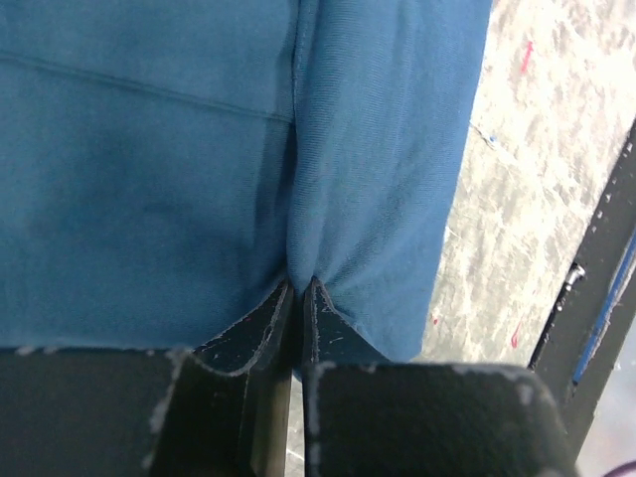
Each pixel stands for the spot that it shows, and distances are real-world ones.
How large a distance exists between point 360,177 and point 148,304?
83 mm

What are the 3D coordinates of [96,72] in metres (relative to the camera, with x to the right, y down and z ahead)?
(-0.060, -0.046, 0.105)

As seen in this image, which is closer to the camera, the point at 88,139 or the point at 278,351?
the point at 278,351

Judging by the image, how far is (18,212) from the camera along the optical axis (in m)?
0.10

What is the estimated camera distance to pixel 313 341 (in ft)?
0.28

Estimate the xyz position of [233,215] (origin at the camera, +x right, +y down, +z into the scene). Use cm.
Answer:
(-2.8, -0.9, 13.1)

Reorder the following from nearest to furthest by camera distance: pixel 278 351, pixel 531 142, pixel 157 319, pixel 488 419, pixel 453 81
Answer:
1. pixel 488 419
2. pixel 278 351
3. pixel 157 319
4. pixel 453 81
5. pixel 531 142

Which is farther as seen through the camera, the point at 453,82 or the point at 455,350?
the point at 455,350

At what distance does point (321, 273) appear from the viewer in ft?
0.46

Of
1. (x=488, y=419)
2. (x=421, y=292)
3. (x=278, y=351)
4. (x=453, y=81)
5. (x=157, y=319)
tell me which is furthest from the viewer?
(x=421, y=292)

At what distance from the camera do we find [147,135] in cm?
11.4

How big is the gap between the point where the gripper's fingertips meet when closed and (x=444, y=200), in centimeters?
7.2

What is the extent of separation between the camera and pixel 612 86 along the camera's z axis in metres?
0.25

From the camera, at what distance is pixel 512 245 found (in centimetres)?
23.0

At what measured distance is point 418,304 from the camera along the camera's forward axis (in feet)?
0.58

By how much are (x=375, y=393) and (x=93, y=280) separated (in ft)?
0.36

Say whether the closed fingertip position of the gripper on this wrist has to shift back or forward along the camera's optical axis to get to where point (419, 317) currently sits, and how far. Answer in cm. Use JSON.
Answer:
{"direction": "forward", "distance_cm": 2.9}

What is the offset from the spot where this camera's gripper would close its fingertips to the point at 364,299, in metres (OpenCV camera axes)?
(0.025, 0.006, 0.008)

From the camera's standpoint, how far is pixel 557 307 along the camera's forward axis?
27.5 centimetres

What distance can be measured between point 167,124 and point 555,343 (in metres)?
0.30

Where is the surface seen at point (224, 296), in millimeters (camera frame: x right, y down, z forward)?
(-33, 20, 137)

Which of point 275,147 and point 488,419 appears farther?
point 275,147

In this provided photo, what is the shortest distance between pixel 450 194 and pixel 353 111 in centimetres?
6.3

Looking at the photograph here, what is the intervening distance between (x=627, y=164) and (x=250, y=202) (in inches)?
11.38

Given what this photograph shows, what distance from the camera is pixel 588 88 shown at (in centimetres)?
23.4

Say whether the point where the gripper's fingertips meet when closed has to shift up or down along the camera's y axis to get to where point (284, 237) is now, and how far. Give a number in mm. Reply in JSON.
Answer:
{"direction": "up", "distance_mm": 19}

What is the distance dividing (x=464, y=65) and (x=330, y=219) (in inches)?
3.39
